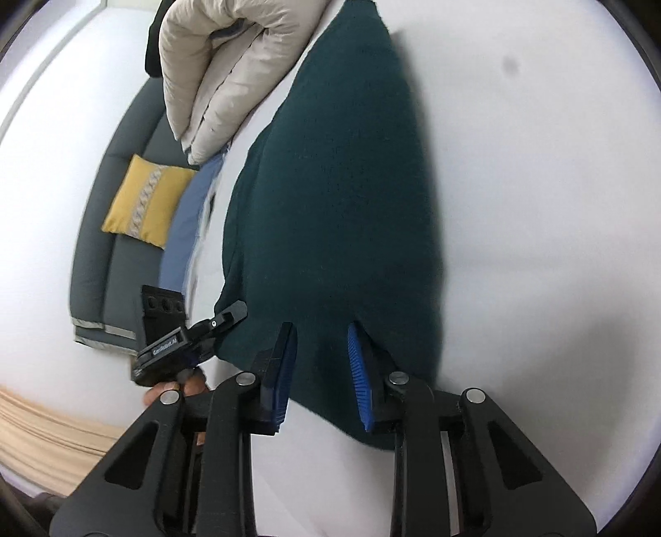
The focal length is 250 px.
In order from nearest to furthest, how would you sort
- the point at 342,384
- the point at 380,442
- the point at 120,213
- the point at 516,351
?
the point at 516,351 → the point at 380,442 → the point at 342,384 → the point at 120,213

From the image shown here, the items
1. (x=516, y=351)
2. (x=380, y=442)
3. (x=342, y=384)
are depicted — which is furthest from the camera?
(x=342, y=384)

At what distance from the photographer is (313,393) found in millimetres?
144

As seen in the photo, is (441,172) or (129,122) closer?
(441,172)

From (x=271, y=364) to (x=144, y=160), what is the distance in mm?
1581

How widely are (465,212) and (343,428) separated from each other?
4.82 inches

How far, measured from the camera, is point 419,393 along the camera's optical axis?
0.067 metres

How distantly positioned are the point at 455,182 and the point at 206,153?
109.9 centimetres

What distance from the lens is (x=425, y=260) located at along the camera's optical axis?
103 millimetres

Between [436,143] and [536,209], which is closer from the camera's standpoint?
[536,209]

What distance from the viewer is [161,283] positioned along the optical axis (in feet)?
3.133

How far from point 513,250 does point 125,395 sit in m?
1.870

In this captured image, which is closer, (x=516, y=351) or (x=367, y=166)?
(x=516, y=351)

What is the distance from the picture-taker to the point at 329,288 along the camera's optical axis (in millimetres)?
140

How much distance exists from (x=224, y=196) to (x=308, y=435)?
2.068 feet

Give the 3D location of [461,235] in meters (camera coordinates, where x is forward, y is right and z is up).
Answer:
(0.092, 0.054, 0.013)

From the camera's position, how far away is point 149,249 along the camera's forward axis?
1126 mm

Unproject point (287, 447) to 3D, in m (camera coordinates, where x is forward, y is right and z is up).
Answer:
(0.157, -0.029, -0.135)

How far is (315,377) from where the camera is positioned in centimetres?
14.3

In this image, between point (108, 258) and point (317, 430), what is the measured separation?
1.568m

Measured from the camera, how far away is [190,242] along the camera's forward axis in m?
0.889

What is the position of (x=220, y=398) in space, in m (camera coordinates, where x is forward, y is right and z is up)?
(0.064, -0.031, -0.038)

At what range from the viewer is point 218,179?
0.858m
